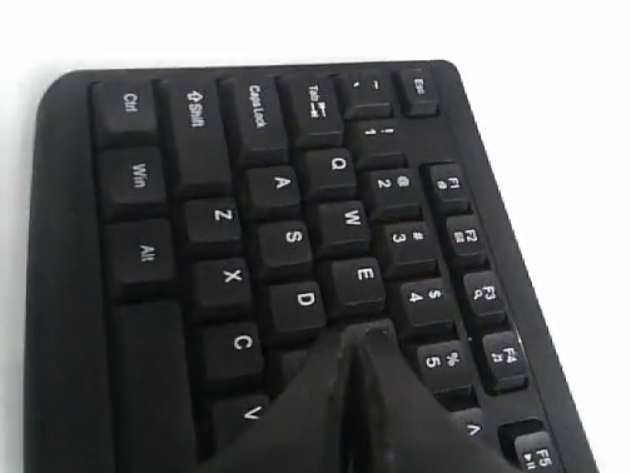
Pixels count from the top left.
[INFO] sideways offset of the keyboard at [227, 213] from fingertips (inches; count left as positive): 1.3
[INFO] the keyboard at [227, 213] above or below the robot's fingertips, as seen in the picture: above
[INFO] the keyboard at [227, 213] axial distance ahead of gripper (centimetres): 6.5
